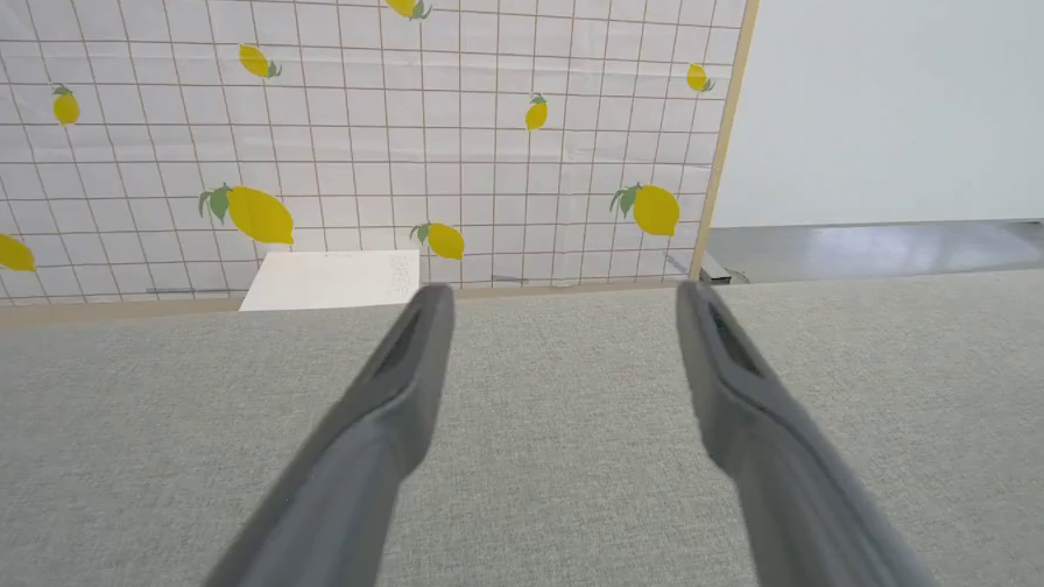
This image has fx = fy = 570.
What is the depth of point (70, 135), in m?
0.693
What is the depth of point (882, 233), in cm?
129.1
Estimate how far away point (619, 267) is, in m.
0.951
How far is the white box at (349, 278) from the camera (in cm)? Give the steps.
Real size ≈ 22.2 cm
Edge pixels: (253, 281), (420, 277)
Size in the image = √((420 − 253)² + (281 − 277)²) = 167 px
Depth = focal length × real size ÷ size in the image = 570 × 22.2 ÷ 167 = 75.8 cm
